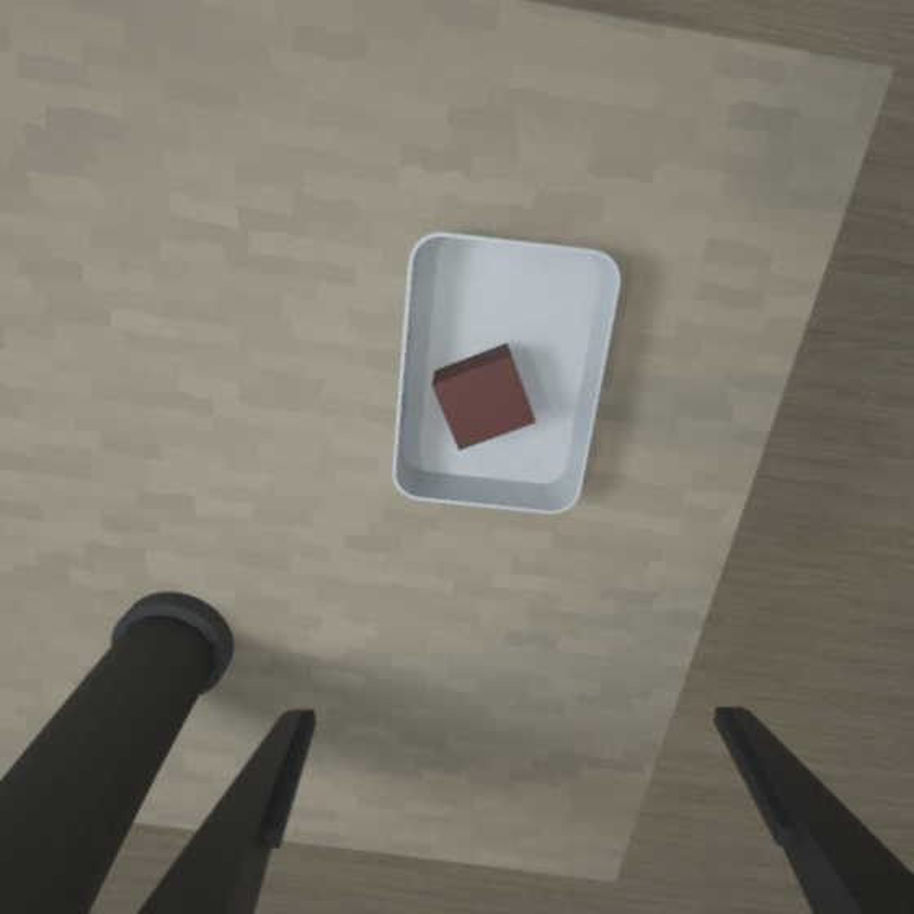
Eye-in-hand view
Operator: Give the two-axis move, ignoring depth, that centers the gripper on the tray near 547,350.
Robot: The end effector points straight at the tray near 547,350 after shifting 1.8in to the right and 0.8in up.
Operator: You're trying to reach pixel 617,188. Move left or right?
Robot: To line up with pixel 617,188, the gripper must shift right.
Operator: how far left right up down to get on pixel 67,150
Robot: Aiming the tool tip at pixel 67,150 without moving forward requires 9.9in to the left and 5.5in up.
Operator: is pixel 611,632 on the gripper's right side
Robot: Yes
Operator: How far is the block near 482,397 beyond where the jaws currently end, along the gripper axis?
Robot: Looking down the gripper's axis, the fingertips are behind the block near 482,397 by 10.6in.
